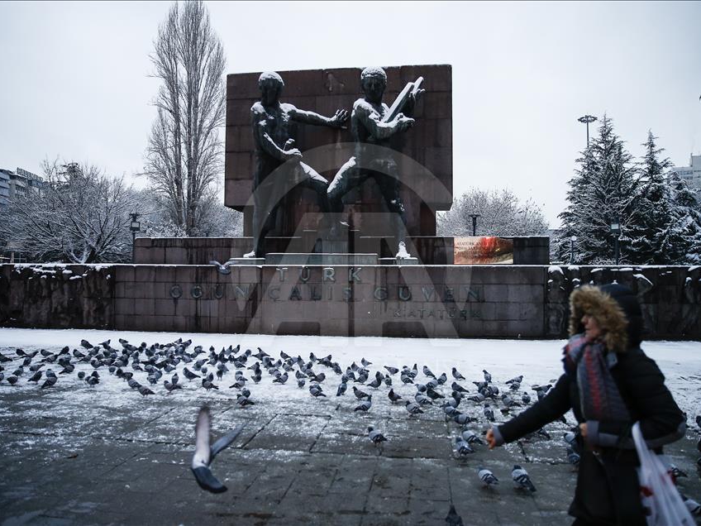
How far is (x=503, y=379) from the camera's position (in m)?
6.68

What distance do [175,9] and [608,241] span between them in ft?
109

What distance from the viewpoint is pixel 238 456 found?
391 cm

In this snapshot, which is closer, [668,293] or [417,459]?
[417,459]

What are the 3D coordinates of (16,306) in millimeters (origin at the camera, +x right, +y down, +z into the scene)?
(-7992, 1035, 11847)

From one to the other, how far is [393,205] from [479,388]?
6.62m

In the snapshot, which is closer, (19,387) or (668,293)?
(19,387)

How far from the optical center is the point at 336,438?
4.36m

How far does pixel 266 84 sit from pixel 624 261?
26651 millimetres

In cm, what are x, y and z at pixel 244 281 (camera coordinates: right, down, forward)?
(-237, 41, 1102)

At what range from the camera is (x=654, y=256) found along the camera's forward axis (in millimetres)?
29036

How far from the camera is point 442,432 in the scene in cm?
456

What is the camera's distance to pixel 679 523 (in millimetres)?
1854

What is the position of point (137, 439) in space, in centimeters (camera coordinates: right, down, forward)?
(-183, 152, 427)

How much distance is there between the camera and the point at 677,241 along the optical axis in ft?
92.7

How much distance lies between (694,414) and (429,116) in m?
9.72

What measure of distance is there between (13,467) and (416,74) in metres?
12.2

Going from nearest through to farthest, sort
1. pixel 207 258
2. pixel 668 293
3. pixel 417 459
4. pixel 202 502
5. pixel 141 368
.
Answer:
pixel 202 502
pixel 417 459
pixel 141 368
pixel 668 293
pixel 207 258

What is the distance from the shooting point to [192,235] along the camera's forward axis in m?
33.6

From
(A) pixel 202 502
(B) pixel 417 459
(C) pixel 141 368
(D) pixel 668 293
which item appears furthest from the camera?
(D) pixel 668 293

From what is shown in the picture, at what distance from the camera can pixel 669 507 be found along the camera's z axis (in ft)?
6.18

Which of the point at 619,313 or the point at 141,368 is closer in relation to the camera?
the point at 619,313

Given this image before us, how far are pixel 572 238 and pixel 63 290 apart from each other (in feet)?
105
